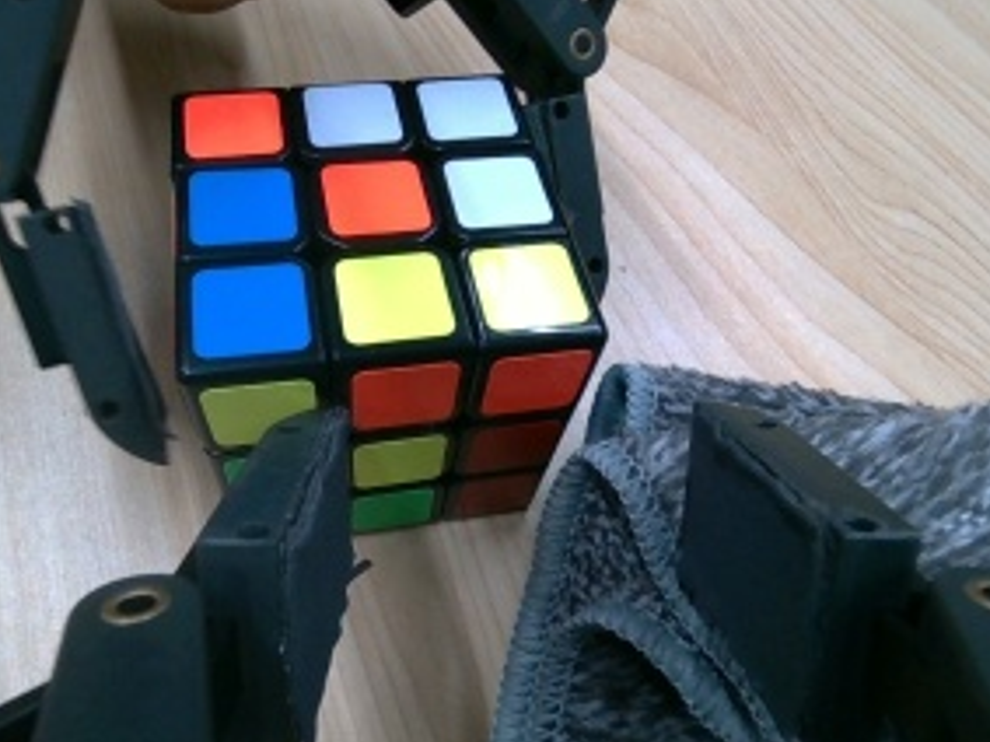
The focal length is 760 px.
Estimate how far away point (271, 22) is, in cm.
22.0
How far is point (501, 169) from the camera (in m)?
0.10
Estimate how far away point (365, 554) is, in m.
0.14
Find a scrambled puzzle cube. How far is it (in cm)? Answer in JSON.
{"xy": [386, 295], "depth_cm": 8.7}
